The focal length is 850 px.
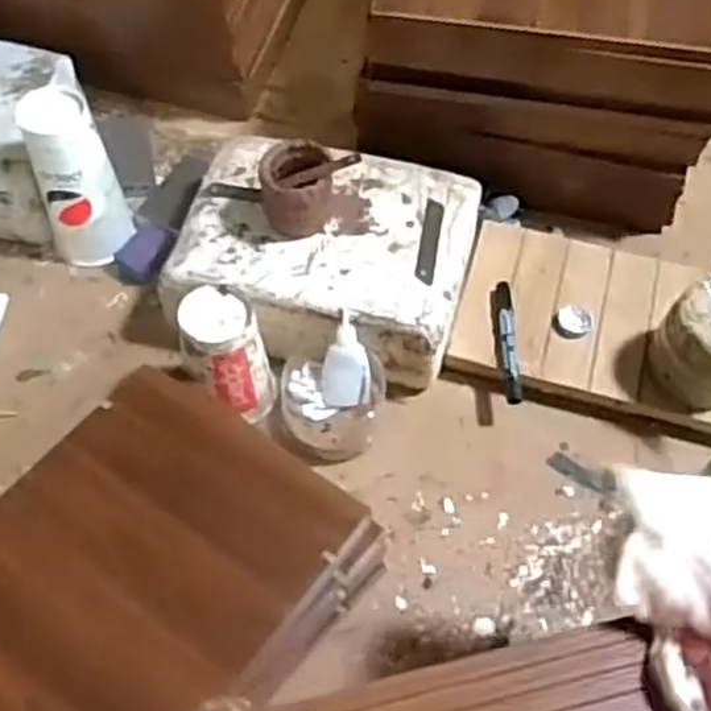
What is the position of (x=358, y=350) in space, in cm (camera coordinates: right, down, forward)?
(0.2, -0.4, 73.3)

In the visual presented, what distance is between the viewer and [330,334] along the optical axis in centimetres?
74.3

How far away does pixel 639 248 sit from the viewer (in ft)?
2.997

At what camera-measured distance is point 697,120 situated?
798 millimetres

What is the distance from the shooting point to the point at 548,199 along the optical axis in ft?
3.049

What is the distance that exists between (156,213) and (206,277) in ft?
0.607

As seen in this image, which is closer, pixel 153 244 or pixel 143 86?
pixel 153 244

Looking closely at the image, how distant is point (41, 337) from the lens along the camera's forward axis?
0.813m

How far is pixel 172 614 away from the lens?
59.2 cm

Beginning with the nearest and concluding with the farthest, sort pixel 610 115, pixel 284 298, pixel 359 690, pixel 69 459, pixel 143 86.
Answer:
1. pixel 359 690
2. pixel 69 459
3. pixel 284 298
4. pixel 610 115
5. pixel 143 86

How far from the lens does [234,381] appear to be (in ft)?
2.365

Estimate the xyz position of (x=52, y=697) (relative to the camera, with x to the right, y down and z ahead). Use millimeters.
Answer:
(-195, 219, 536)

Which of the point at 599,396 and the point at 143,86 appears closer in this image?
the point at 599,396

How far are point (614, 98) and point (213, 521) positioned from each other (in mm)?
535

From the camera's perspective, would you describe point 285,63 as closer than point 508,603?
No

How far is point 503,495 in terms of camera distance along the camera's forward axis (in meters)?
0.745

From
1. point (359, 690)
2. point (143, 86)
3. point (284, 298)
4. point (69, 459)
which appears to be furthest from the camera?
point (143, 86)

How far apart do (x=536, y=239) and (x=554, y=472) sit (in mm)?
248

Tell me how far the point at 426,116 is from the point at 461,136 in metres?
0.043

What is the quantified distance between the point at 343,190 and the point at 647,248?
337 millimetres

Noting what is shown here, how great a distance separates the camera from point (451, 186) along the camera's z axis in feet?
2.649

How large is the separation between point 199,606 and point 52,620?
100 millimetres

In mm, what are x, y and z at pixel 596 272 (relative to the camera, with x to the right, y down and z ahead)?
(235, -81, 843)
